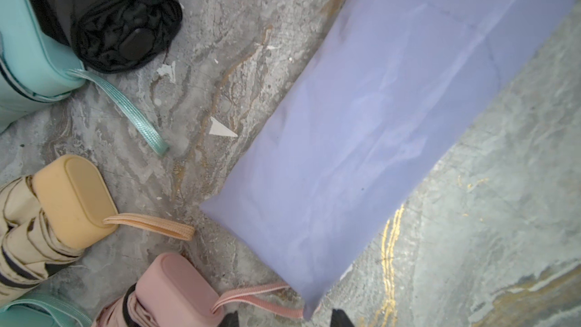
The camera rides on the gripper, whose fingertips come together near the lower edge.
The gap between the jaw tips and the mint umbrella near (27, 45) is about 18.6 centimeters.
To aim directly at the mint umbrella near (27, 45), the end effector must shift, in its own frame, up.
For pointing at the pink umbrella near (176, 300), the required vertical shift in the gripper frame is down.
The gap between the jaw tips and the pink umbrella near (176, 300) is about 6.9 centimeters.
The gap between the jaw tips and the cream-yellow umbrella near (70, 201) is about 13.8 centimeters.
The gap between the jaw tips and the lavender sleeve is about 8.1 centimeters.
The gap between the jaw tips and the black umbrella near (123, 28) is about 15.6 centimeters.
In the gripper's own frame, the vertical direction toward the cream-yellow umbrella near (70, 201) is up.
